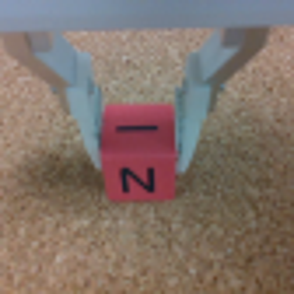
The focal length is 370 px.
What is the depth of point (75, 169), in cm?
20.2
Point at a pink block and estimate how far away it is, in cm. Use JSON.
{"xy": [138, 148], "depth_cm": 16.4}
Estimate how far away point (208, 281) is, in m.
0.16
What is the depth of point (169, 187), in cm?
18.0
